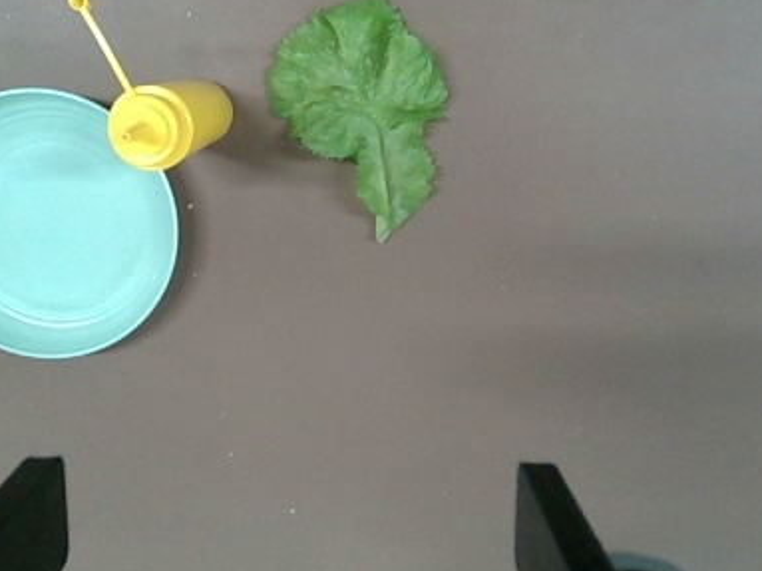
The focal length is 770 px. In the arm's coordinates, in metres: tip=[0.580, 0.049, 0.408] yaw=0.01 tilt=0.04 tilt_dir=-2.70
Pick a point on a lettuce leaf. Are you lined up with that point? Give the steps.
Lettuce leaf: pixel (363, 102)
Spot straight below the gripper: (348, 207)
Offset right in the picture ≈ 0.012 m
Offset up in the picture ≈ 0.077 m
Picture right, in the arm's axes = (cos(yaw), sin(yaw)) = (cos(0.01), sin(0.01)) = (1.000, 0.010)
Picture up, in the arm's axes = (-sin(yaw), cos(yaw)) = (-0.010, 1.000)
Move = offset right × picture right + offset up × picture up = 0.012 × (1.000, 0.010) + 0.077 × (-0.010, 1.000) = (0.011, 0.077) m
New position = tip + move = (0.580, 0.049) + (0.011, 0.077) = (0.591, 0.126) m
Distance to move = √(0.011² + 0.077²) = 0.078 m
Lined up (within 0.02 m)? 0.078 ≥ 0.02, so no
